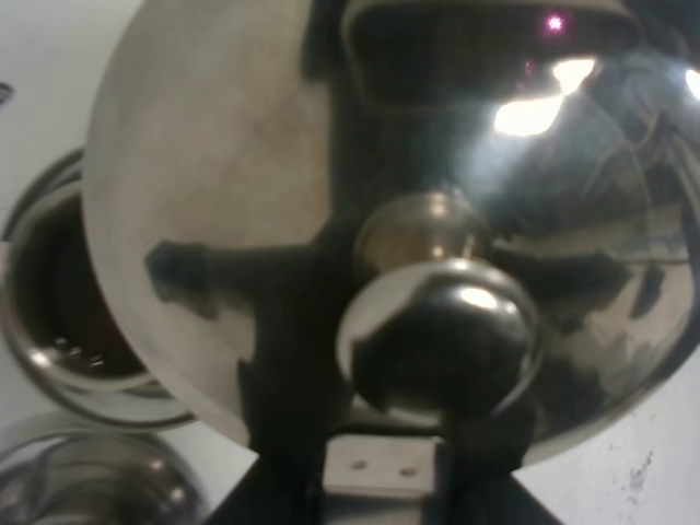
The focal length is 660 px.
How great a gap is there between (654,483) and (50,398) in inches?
7.96

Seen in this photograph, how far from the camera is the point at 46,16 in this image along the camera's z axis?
0.221m

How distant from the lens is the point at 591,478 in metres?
0.224

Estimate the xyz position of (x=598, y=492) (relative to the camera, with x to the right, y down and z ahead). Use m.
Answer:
(0.081, 0.075, 0.224)

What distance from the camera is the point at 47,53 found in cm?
22.2

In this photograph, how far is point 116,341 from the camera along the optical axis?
18.9 centimetres

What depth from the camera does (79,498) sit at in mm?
192

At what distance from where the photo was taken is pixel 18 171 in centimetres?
22.1

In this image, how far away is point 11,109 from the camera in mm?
221

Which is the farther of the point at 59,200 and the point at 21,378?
the point at 21,378

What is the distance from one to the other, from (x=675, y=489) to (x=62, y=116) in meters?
0.239

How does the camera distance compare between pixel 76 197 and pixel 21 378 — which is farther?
pixel 21 378

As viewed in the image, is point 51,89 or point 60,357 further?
point 51,89

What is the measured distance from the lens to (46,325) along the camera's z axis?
0.612 feet

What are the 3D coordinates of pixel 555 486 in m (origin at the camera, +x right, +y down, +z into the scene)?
(0.067, 0.073, 0.224)

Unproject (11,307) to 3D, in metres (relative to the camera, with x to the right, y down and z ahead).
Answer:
(-0.094, 0.011, 0.183)

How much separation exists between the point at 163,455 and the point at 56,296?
6.1 cm

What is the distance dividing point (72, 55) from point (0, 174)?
0.046 meters

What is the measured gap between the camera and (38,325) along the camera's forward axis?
0.186m

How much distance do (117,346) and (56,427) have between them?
0.048 metres
